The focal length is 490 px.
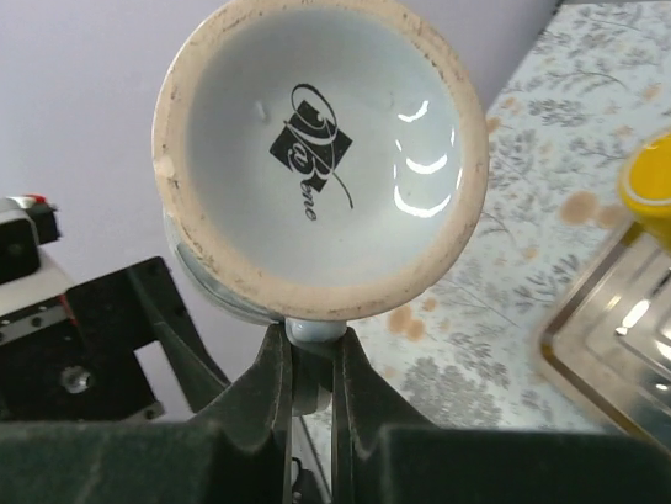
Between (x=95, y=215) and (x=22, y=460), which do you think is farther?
(x=95, y=215)

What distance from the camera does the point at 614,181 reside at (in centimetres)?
50.1

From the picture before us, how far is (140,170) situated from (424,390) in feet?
1.531

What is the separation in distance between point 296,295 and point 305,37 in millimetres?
50

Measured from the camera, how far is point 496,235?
0.596m

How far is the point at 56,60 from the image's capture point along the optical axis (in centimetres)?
57.2

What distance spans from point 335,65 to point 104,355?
0.233 metres

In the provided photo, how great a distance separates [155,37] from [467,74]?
600 mm

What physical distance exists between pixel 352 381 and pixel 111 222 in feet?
2.137

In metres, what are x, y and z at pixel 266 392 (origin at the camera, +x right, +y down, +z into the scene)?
(-0.013, 0.027, 0.090)

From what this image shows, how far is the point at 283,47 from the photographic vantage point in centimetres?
9.4

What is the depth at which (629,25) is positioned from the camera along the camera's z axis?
579 millimetres

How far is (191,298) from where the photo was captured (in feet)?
2.458

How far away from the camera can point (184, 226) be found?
0.086 metres

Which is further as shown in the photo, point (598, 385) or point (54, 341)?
point (598, 385)

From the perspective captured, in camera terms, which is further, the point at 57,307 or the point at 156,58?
the point at 156,58

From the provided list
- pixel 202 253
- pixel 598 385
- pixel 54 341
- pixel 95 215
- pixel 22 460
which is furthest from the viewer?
pixel 95 215

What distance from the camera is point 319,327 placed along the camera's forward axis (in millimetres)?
118

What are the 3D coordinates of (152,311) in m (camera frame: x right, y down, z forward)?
(-0.108, 0.035, 0.279)

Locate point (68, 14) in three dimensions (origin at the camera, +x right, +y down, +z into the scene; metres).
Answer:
(-0.310, -0.276, 0.558)

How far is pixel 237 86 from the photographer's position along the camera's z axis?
9.2cm

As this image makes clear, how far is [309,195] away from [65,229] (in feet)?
2.150

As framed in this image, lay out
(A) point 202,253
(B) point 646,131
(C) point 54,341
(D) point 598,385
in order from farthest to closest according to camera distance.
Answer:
(B) point 646,131
(D) point 598,385
(C) point 54,341
(A) point 202,253
